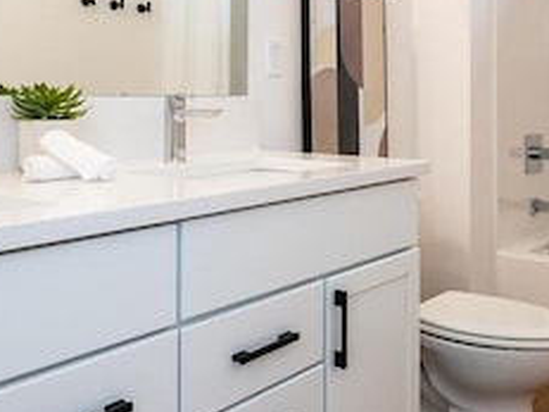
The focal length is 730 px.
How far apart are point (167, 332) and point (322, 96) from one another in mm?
1200

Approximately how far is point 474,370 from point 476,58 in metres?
1.10

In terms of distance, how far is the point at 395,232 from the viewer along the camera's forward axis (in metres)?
1.67

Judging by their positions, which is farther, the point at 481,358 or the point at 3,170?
the point at 481,358

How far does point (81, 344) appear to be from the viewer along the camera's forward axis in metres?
1.00

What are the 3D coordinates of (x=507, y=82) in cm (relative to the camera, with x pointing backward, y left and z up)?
(-274, -90, 48)

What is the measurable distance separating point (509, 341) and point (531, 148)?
1211 mm

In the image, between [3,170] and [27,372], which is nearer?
[27,372]

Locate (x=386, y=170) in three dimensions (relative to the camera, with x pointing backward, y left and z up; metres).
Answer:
(-1.61, -0.25, 0.08)

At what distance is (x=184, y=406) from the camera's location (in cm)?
117

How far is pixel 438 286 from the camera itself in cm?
267

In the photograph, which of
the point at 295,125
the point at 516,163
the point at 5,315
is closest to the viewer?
the point at 5,315

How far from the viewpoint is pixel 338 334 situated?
1505 millimetres

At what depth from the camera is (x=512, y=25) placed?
9.04ft

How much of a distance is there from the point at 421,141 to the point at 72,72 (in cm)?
147

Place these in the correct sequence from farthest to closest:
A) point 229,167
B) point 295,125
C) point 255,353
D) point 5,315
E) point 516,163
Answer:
1. point 516,163
2. point 295,125
3. point 229,167
4. point 255,353
5. point 5,315

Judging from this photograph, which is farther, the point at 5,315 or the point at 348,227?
the point at 348,227

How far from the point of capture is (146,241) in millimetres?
1081

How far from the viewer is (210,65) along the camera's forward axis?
6.07 feet

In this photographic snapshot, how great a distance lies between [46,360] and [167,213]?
0.25 metres

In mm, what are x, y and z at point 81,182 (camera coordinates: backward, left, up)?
(-1334, 344, 49)

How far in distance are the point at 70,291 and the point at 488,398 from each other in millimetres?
1461

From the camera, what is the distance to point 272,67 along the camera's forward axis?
202 centimetres
